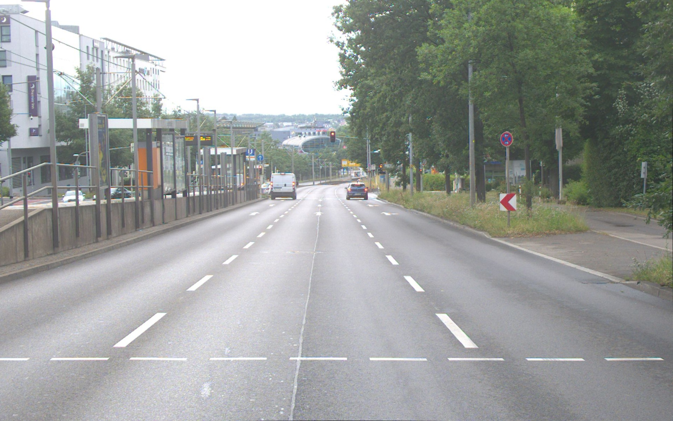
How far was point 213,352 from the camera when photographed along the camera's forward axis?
11.1 metres

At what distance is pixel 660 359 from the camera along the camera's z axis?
1086 centimetres

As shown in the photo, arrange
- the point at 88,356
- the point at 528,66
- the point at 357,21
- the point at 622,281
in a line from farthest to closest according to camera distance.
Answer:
the point at 357,21 > the point at 528,66 > the point at 622,281 > the point at 88,356

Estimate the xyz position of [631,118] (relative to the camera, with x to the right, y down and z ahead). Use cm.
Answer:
(1192, -351, 4814)

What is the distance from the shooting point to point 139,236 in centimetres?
3183

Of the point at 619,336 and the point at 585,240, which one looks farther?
the point at 585,240

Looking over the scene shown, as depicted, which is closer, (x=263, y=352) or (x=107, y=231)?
(x=263, y=352)

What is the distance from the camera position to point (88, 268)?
2171 cm

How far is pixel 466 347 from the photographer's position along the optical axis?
1149 cm

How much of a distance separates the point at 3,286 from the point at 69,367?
26.6ft

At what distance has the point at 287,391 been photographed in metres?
9.04

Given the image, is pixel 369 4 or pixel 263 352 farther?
pixel 369 4

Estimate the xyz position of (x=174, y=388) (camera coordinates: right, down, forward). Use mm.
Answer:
(-1231, 1390, 9224)

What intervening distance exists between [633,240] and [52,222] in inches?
609

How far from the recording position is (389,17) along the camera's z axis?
44.2m

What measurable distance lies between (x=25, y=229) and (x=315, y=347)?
11.6 metres

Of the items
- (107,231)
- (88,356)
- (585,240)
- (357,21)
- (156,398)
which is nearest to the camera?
(156,398)

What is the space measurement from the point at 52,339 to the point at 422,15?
3395cm

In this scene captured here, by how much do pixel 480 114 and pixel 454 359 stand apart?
1321 inches

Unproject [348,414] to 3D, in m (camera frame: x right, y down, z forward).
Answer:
(0.10, 1.40, 8.14)

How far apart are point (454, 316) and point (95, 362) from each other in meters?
5.12

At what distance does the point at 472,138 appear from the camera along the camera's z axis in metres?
46.7

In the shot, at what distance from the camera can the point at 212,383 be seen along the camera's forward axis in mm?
9319
